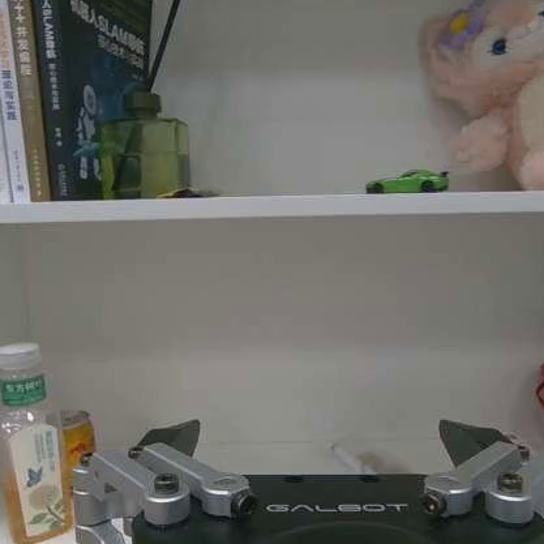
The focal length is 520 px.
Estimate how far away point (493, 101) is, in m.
0.60
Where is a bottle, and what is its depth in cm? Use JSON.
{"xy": [29, 435], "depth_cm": 51.0}
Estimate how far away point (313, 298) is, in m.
0.72
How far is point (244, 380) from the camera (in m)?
0.74
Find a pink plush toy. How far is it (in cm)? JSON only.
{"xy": [514, 58], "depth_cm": 56.9}
